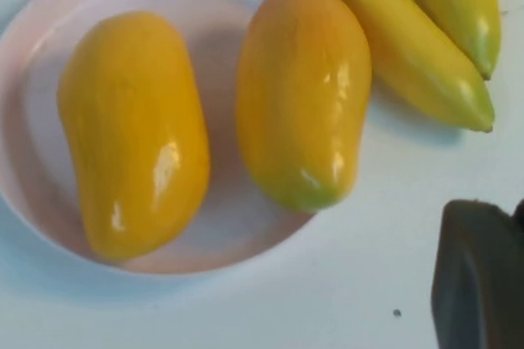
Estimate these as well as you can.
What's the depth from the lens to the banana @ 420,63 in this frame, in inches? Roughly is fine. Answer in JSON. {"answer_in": 14}
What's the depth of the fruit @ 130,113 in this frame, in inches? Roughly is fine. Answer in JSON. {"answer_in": 12}
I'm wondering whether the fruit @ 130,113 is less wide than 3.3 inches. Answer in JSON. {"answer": true}
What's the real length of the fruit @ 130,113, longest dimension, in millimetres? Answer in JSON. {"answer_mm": 106}
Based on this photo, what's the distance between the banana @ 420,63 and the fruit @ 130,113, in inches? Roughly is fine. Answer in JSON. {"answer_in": 6}
